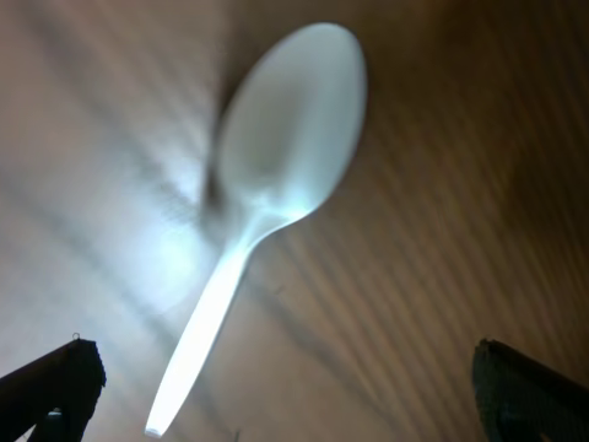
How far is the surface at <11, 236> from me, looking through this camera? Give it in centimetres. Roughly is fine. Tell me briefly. The distance from the camera to the surface at <11, 236> is 14 cm.
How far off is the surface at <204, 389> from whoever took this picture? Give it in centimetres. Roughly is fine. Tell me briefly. Measured from the camera, the surface at <204, 389> is 16 cm away.
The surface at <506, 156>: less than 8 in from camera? yes
